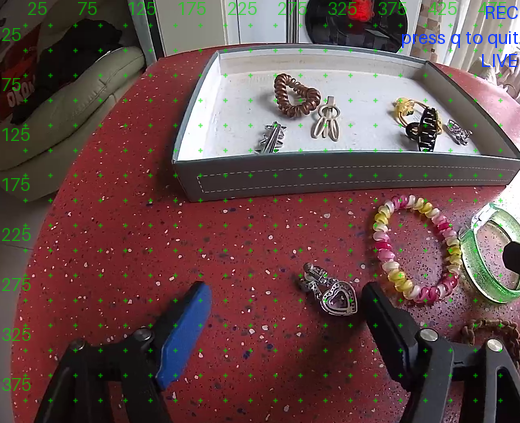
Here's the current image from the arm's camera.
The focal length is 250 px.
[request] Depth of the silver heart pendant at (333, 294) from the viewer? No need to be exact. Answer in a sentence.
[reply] I'd say 114 millimeters.
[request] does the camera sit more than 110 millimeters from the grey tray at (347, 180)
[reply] Yes.
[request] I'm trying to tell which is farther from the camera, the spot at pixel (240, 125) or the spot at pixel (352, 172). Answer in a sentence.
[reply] The more distant is the spot at pixel (240, 125).
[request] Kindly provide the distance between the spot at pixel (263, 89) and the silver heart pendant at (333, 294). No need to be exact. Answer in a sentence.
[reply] That's roughly 220 millimeters.
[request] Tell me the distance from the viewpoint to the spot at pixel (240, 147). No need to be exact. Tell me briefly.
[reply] About 187 millimeters from the camera.
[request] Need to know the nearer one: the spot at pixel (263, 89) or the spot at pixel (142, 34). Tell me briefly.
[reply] The spot at pixel (263, 89), I think.
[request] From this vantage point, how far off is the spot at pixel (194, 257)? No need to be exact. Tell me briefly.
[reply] Estimated at 139 millimeters.
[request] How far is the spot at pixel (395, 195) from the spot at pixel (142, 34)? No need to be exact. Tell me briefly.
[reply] 1073 millimeters or so.
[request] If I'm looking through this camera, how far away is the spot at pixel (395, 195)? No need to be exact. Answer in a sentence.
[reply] I'd say 152 millimeters.
